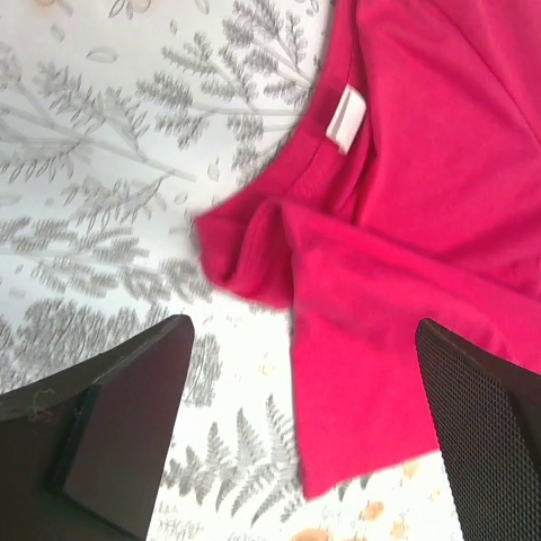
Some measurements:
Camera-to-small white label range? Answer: approx. 21.6 cm
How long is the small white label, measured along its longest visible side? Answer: approx. 2.7 cm
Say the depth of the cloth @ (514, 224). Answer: approx. 28.9 cm
